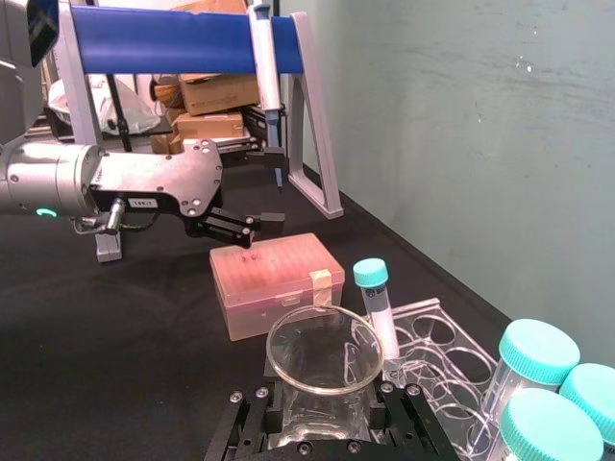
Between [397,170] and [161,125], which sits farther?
[161,125]

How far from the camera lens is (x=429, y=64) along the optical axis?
0.90 meters

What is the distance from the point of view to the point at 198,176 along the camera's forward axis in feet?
0.97

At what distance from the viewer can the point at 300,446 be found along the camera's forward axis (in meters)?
0.10

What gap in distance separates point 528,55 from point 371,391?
767mm

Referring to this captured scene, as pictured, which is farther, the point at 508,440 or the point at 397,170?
the point at 397,170

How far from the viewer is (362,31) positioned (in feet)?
3.65

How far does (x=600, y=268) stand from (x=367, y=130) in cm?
74.0

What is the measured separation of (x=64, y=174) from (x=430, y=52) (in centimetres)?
86.8

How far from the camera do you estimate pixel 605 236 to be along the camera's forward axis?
24.61 inches

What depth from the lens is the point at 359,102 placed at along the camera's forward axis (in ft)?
3.95

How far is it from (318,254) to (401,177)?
77.0 centimetres

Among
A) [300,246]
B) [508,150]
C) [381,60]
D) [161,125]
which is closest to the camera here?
[300,246]

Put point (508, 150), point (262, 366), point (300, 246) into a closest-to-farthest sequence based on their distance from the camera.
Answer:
1. point (262, 366)
2. point (300, 246)
3. point (508, 150)

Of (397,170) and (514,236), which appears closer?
(514,236)

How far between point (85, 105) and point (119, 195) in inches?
7.43

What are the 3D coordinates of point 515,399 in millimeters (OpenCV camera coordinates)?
(90, 72, 161)

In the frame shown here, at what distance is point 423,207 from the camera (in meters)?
1.03

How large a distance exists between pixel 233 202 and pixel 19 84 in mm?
398

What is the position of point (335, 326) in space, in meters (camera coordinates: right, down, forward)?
(0.012, 0.039, 0.156)

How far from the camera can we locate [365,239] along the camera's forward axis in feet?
1.71

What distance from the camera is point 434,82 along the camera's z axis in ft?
2.95

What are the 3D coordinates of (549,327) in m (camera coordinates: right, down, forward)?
(0.131, 0.051, 0.202)
